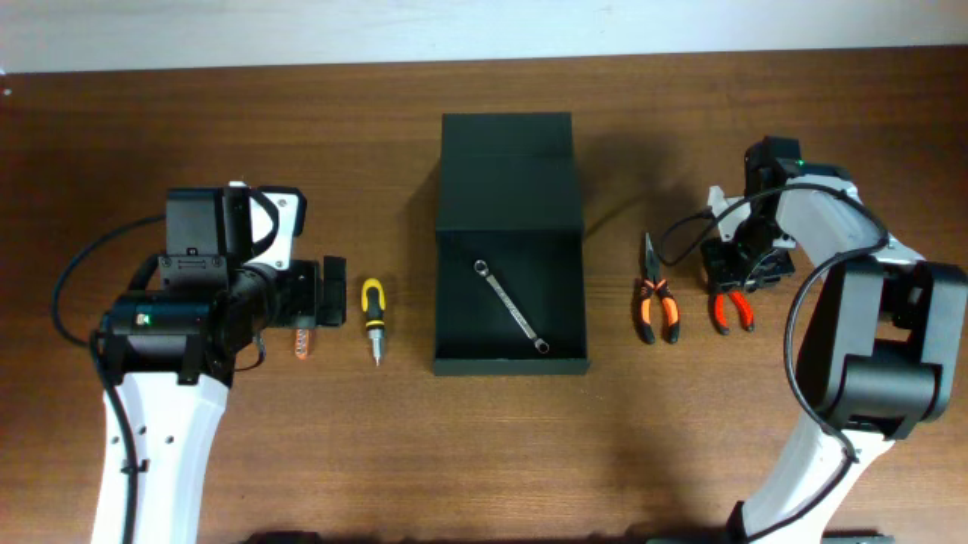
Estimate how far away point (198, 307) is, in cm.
45.7
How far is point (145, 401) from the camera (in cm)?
43.4
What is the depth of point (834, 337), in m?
0.513
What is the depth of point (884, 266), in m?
0.527
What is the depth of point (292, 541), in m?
0.691
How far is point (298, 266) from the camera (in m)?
0.628
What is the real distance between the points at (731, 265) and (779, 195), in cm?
17.5
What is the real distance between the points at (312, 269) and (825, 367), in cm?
43.4
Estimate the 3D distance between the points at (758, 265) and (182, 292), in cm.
63.8
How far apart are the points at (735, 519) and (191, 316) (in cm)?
57.3
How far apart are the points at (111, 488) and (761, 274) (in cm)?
72.1
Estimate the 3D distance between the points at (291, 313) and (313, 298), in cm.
2.6
